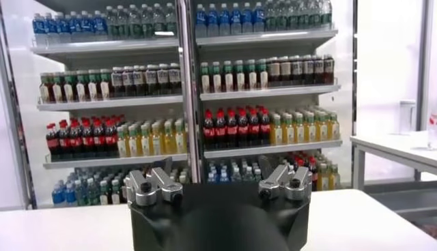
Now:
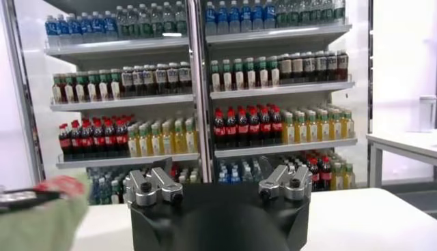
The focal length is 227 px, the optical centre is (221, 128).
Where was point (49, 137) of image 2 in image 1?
[36, 137]
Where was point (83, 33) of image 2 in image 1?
[72, 32]
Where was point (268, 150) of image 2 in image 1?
[256, 151]
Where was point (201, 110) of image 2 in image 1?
[191, 111]
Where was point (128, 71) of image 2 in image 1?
[118, 71]
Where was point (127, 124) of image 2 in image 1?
[116, 124]
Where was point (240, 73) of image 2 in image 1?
[230, 75]
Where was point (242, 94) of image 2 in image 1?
[231, 96]
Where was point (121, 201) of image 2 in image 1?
[111, 201]
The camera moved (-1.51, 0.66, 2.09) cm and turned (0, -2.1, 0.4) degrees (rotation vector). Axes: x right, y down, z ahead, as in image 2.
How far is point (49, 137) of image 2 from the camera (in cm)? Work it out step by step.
Match in image 1: (36, 137)
Lens distortion: small
Without the rotation = (36, 137) rotated by (0, 2.1, -0.4) degrees = (50, 138)
Disparity in x = 50 − 49 = 1 px, too small to triangulate
Estimated depth ≈ 140.0 cm
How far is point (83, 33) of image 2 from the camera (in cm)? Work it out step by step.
Match in image 1: (72, 32)
Lens distortion: small
Without the rotation = (72, 32) rotated by (0, 2.1, -0.4) degrees = (83, 35)
Disparity in y = 35 − 33 = 2 px, too small to triangulate
Estimated depth ≈ 139.7 cm
